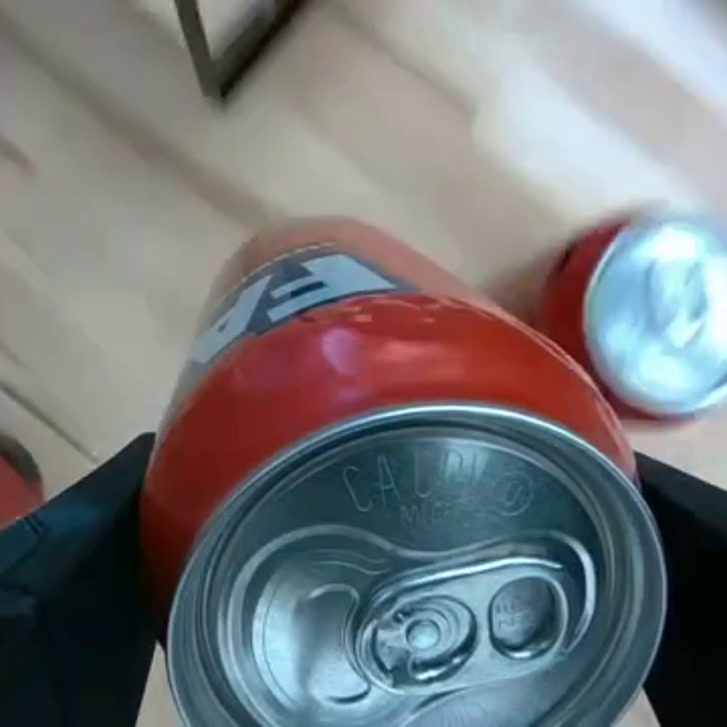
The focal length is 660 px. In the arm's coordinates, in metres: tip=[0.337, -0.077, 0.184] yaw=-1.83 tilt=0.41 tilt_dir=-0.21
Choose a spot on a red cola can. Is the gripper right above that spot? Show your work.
Red cola can: at (400, 536)
Spot straight below the gripper: (398, 469)
Offset right in the image ≈ -0.004 m
Offset up in the image ≈ -0.002 m
Image right, in the arm's axes = (cos(yaw), sin(yaw)) = (cos(-1.83), sin(-1.83)) = (-0.256, -0.967)
Image up, in the arm's axes = (-sin(yaw), cos(yaw)) = (0.967, -0.256)
Move = offset right · image right + offset up · image up = -0.004 · (-0.256, -0.967) + (-0.002) · (0.967, -0.256) = (-0.001, 0.004) m
New position = tip + move = (0.337, -0.077) + (-0.001, 0.004) = (0.336, -0.073) m
Length of the move = √((-0.001)² + 0.004²) = 0.004 m
Lined up (within 0.02 m)? 0.004 < 0.02, so yes
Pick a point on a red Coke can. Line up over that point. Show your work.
Red Coke can: at (655, 309)
Spot straight below the gripper: (398, 469)
Offset right in the image ≈ 0.076 m
Offset up in the image ≈ 0.035 m
Image right, in the arm's axes = (cos(yaw), sin(yaw)) = (cos(-1.83), sin(-1.83)) = (-0.256, -0.967)
Image up, in the arm's axes = (-sin(yaw), cos(yaw)) = (0.967, -0.256)
Move = offset right · image right + offset up · image up = 0.076 · (-0.256, -0.967) + 0.035 · (0.967, -0.256) = (0.014, -0.082) m
New position = tip + move = (0.337, -0.077) + (0.014, -0.082) = (0.351, -0.159) m
Length of the move = √(0.014² + (-0.082)²) = 0.083 m
Lined up to begin with (within 0.02 m)? 0.083 ≥ 0.02, so no
